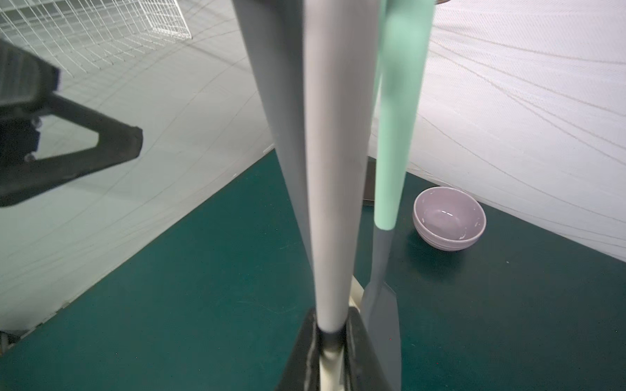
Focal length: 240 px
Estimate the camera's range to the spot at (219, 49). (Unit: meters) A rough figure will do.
roughly 0.52 m
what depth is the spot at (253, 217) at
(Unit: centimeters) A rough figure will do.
roughly 55 cm
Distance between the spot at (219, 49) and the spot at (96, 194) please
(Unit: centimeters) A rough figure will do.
roughly 36 cm
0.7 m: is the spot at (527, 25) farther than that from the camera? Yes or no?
no
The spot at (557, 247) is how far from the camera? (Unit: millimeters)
roughly 404 mm
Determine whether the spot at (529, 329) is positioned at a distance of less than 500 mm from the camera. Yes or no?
yes
